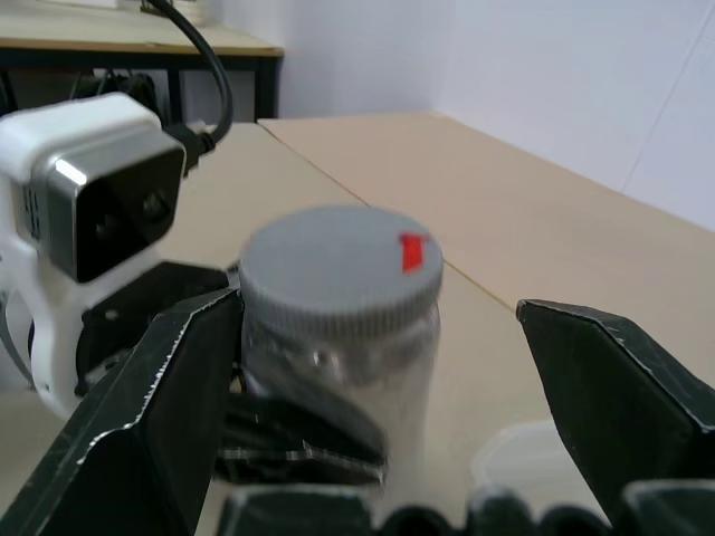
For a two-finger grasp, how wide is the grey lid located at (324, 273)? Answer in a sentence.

The grey lid located at (324, 273) measures 4.4 cm across.

